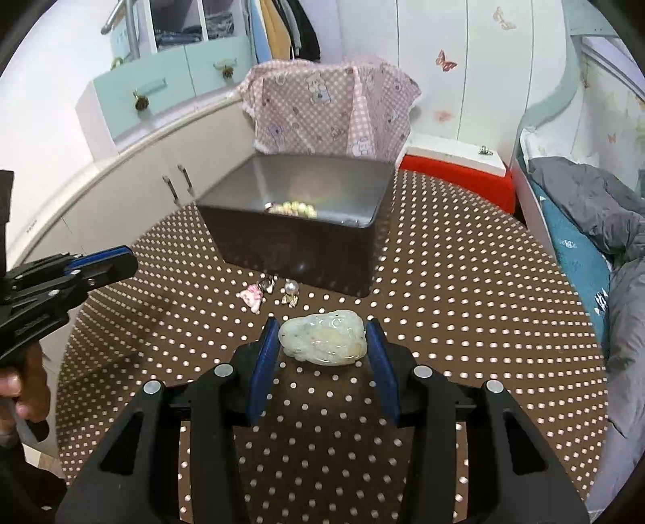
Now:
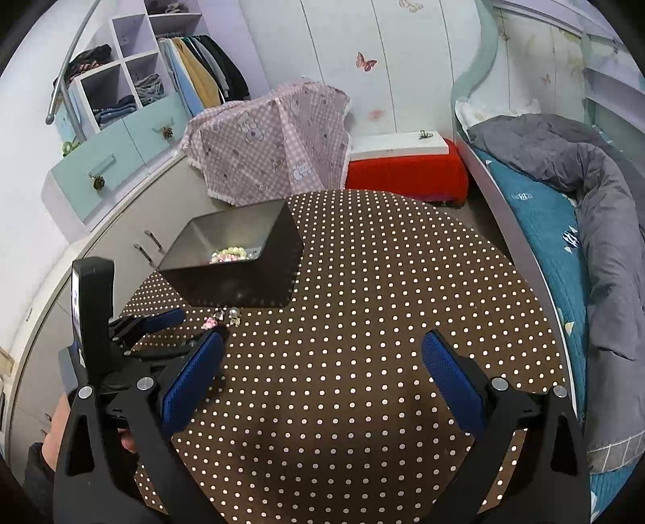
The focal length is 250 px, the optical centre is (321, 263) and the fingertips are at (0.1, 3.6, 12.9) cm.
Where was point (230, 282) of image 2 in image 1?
[287, 245]
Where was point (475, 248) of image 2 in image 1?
[553, 279]
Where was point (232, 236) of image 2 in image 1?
[298, 189]
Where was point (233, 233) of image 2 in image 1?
[300, 186]
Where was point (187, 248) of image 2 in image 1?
[241, 187]
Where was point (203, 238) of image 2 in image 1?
[262, 181]
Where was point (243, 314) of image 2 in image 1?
[303, 293]
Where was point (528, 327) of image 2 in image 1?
[585, 390]
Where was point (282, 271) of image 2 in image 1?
[371, 251]
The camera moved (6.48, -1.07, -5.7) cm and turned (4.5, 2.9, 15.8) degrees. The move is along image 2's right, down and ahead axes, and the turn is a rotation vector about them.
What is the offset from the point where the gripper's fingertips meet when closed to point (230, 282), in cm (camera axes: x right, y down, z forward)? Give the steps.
Same point in image 1: (287, 245)
Lens distortion: too large to triangulate
Estimated depth: about 22.0 cm
Right of the camera: about -8.4 cm
Down from the camera: about 1.8 cm
Offset = (right, down, depth) - fingertips = (-8.4, 1.8, 22.0) - (0.1, 3.6, 12.9) = (-8.5, -1.8, 9.1) cm
If I closed now, would that point be between the fingertips? no
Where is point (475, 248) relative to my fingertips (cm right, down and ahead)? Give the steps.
Same point in image 1: (553, 279)
Lens distortion: too large to triangulate
Estimated depth: about 22.7 cm
Right of the camera: about 16.3 cm
Down from the camera: about -1.6 cm
Offset = (right, down, depth) - fingertips = (16.3, -1.6, 22.7) - (0.1, 3.6, 12.9) = (16.2, -5.2, 9.8) cm
If I closed now, would that point be between the fingertips? no
